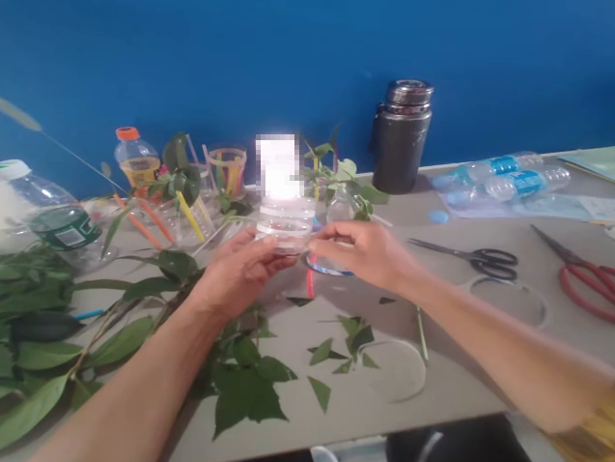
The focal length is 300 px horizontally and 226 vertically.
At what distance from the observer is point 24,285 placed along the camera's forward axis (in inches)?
15.96

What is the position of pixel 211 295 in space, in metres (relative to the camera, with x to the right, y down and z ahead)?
(-0.094, 0.079, 0.319)

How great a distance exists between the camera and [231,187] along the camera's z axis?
1.801ft

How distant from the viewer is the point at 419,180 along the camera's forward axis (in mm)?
628

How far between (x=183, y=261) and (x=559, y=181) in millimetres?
662

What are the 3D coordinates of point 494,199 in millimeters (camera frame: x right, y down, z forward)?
(345, -80, 562)

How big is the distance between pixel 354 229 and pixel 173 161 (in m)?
0.275

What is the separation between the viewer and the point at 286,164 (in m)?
0.536

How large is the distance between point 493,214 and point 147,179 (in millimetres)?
600

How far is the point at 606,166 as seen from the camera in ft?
2.074

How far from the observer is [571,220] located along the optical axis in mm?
518

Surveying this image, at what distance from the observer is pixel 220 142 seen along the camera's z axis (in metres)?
0.491

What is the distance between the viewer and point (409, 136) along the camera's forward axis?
1.559ft

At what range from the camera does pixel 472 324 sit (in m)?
0.301

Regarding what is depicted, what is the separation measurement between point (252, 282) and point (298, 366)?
119 mm

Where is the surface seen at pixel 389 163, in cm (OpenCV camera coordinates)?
(15.2, -16.7, 54.6)

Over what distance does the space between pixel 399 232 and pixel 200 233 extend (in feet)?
1.039

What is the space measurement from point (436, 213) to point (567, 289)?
21.1cm
